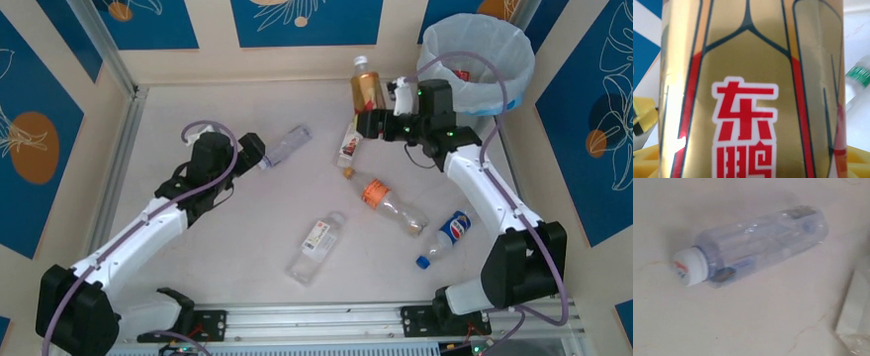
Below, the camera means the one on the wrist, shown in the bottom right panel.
The depth of the white cap at 691,266 is 0.24 m.
The estimated width of the white cap at 691,266 is 0.03 m.
